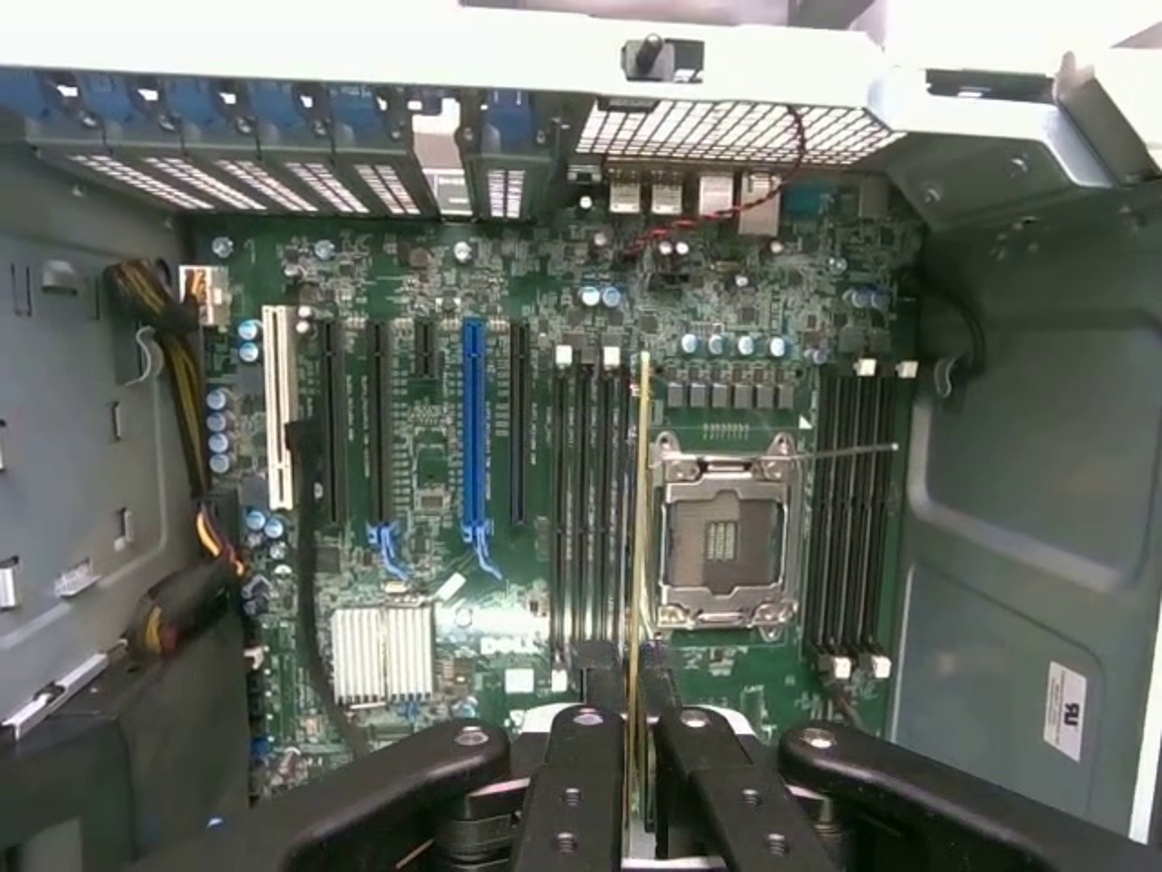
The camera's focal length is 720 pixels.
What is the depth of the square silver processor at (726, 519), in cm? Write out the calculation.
Actual span ≈ 8.4 cm
Edge pixels: (725, 626), (727, 454)
Apparent span = √((727 − 725)² + (626 − 454)²) = 172 px
Distance from the camera = focal length × actual span ÷ apparent span = 720 × 8.4 ÷ 172 = 35.2 cm
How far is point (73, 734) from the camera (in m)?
0.20
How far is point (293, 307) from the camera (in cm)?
30.4
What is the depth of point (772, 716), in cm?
36.0
